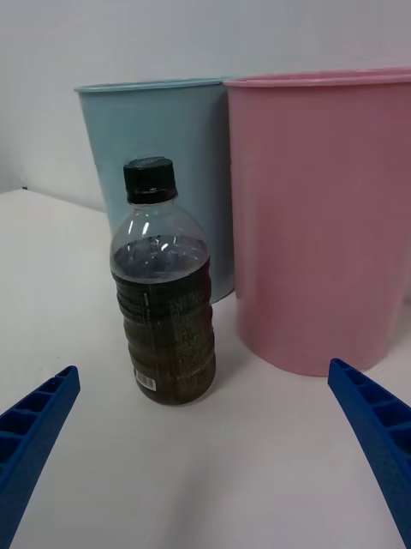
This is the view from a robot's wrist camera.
the PET bottle seen at x=163, y=296, width
Probably around 6.4 cm.

How long is the PET bottle seen at x=163, y=296 please?
Roughly 18.5 cm.

How far off is the pink bin seen at x=325, y=214 from the PET bottle seen at x=163, y=296?
approx 11.4 cm

Range to the PET bottle seen at x=163, y=296?
It's about 21.3 cm away.

